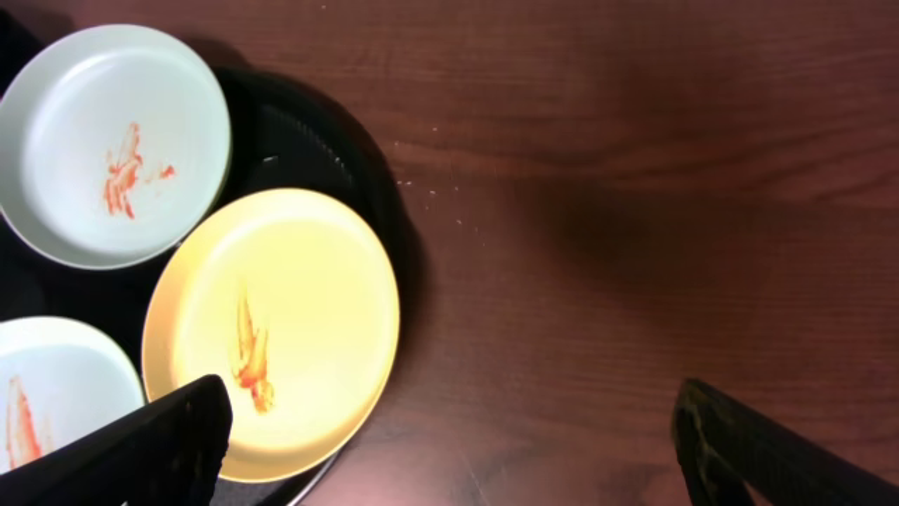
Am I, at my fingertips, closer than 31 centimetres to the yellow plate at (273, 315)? Yes
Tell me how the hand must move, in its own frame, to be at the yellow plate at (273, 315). Left: 11.8 centimetres, down: 9.7 centimetres, forward: 19.0 centimetres
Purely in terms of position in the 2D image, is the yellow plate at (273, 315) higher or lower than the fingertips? Higher
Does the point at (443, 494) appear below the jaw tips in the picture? Yes
